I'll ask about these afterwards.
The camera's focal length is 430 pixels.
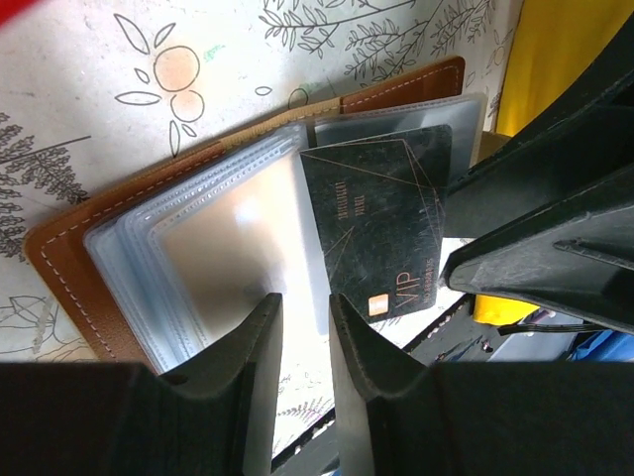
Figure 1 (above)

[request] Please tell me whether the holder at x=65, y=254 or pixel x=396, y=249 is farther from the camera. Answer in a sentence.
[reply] Between the holder at x=65, y=254 and pixel x=396, y=249, the one lying at greater depth is pixel x=396, y=249.
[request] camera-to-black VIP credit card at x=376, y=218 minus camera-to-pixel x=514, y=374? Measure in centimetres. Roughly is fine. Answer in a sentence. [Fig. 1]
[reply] The black VIP credit card at x=376, y=218 is farther from the camera than pixel x=514, y=374 by 12 centimetres.
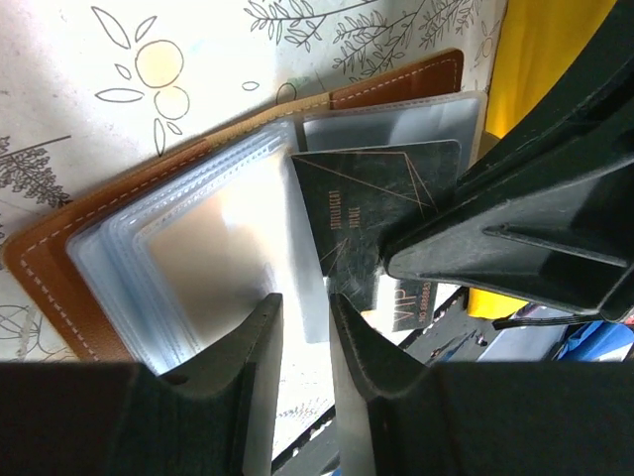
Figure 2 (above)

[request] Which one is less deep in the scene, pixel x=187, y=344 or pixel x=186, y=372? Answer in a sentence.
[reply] Between pixel x=187, y=344 and pixel x=186, y=372, the lens is nearest to pixel x=186, y=372.
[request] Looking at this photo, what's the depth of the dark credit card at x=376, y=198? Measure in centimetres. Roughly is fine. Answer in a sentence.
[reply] The distance from the camera to the dark credit card at x=376, y=198 is 14 centimetres.
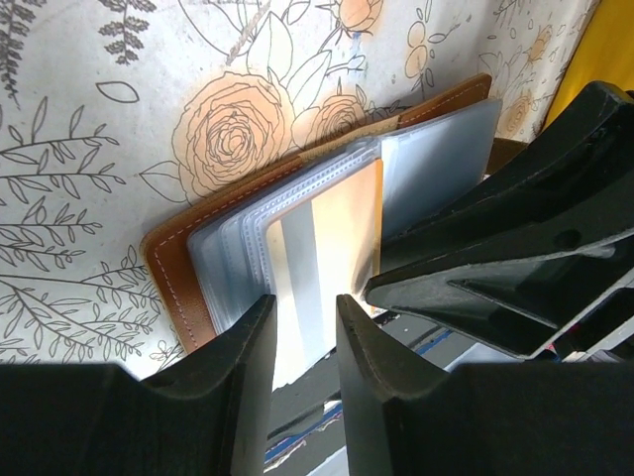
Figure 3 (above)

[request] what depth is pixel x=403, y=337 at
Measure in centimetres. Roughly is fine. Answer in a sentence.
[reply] In this image, the depth of pixel x=403, y=337 is roughly 30 centimetres.
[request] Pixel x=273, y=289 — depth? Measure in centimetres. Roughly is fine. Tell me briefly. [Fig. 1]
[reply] The depth of pixel x=273, y=289 is 15 centimetres.
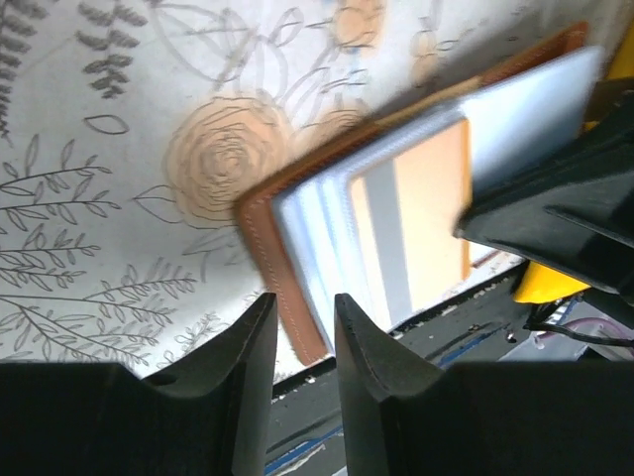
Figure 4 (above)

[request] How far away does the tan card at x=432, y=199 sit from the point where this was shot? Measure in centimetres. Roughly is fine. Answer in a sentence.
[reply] The estimated depth of the tan card at x=432, y=199 from the camera is 17 centimetres.
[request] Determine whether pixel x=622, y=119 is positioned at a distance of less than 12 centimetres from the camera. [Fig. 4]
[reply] No.
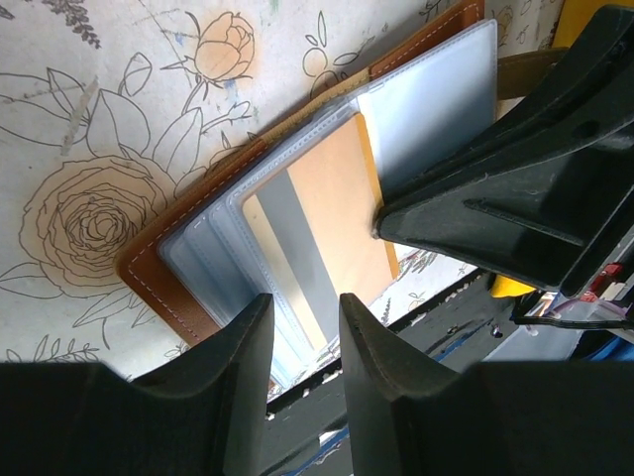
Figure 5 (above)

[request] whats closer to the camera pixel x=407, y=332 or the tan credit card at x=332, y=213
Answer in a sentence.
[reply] Between pixel x=407, y=332 and the tan credit card at x=332, y=213, the lens is nearest to the tan credit card at x=332, y=213.
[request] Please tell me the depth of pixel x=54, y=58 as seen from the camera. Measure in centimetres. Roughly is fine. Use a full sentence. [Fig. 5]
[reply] The distance from the camera to pixel x=54, y=58 comes out to 9 centimetres.
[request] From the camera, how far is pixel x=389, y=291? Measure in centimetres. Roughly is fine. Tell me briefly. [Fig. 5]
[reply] The camera sees pixel x=389, y=291 at a depth of 23 centimetres.
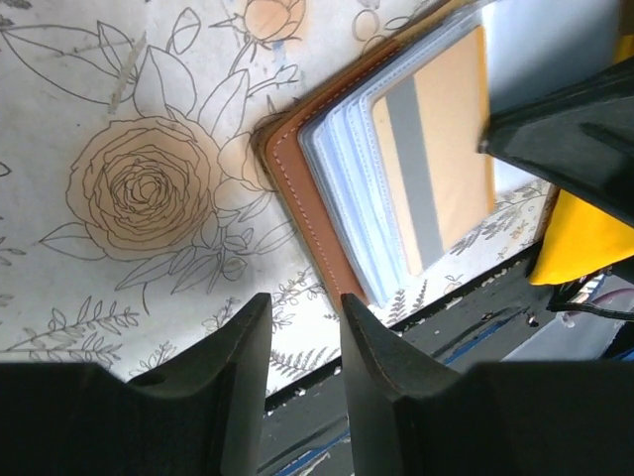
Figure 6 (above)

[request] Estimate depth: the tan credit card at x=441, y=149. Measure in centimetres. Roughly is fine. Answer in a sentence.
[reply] The distance between the lens and the tan credit card at x=441, y=149 is 16 centimetres.
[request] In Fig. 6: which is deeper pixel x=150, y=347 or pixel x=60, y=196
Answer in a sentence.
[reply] In terms of distance to the camera, between pixel x=150, y=347 and pixel x=60, y=196 the larger belongs to pixel x=150, y=347.
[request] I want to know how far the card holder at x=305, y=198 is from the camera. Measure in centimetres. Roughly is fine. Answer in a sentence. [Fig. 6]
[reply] The camera is separated from the card holder at x=305, y=198 by 14 centimetres.
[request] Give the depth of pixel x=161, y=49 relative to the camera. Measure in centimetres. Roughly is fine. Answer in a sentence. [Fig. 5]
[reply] From where the picture was taken, pixel x=161, y=49 is about 10 centimetres away.
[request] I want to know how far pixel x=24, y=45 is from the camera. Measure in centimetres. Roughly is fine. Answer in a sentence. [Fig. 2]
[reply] Seen from the camera, pixel x=24, y=45 lies at a depth of 9 centimetres.
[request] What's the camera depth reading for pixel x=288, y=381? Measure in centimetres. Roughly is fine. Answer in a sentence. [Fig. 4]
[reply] Seen from the camera, pixel x=288, y=381 lies at a depth of 21 centimetres.
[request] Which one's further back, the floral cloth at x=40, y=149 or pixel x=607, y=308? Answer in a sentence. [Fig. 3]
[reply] Of the floral cloth at x=40, y=149 and pixel x=607, y=308, the more remote from the camera is pixel x=607, y=308.
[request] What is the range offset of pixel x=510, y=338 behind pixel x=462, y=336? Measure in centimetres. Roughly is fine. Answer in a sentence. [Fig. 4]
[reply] From the viewpoint, pixel x=510, y=338 is farther than pixel x=462, y=336 by approximately 6 centimetres.
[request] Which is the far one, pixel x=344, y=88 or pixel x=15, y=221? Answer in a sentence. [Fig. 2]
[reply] Comparing pixel x=15, y=221 and pixel x=344, y=88, the more distant object is pixel x=344, y=88.
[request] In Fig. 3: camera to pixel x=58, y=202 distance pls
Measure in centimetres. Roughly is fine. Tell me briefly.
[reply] The distance between the lens and pixel x=58, y=202 is 10 centimetres.
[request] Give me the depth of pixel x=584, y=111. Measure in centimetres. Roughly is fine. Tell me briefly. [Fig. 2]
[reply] Measured from the camera, pixel x=584, y=111 is 13 centimetres away.
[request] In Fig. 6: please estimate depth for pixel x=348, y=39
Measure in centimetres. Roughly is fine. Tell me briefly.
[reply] The scene depth at pixel x=348, y=39 is 13 centimetres.
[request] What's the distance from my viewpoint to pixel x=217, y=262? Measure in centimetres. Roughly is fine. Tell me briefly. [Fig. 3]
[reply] The range from the camera to pixel x=217, y=262 is 13 centimetres.
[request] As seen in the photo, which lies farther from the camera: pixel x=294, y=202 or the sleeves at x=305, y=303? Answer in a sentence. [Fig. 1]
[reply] For pixel x=294, y=202 versus the sleeves at x=305, y=303, the deeper object is the sleeves at x=305, y=303.
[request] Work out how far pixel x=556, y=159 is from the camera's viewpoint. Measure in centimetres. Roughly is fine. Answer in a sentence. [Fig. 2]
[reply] The estimated depth of pixel x=556, y=159 from the camera is 13 centimetres.
